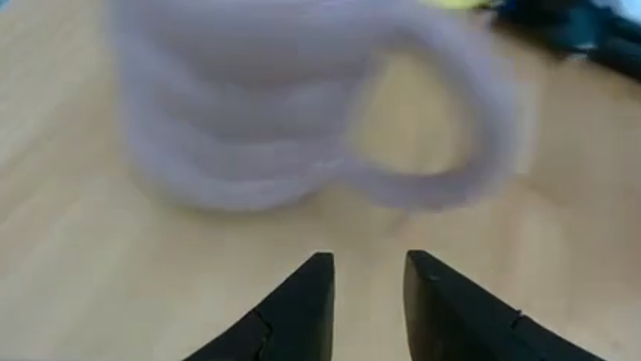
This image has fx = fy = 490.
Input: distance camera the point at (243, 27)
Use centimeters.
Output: 12.8
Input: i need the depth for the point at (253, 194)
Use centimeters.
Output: 19.9
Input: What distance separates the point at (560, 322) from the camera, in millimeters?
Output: 379
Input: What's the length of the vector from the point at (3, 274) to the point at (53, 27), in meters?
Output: 0.111
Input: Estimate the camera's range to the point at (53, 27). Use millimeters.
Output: 214
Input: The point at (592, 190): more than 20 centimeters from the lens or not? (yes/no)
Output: yes
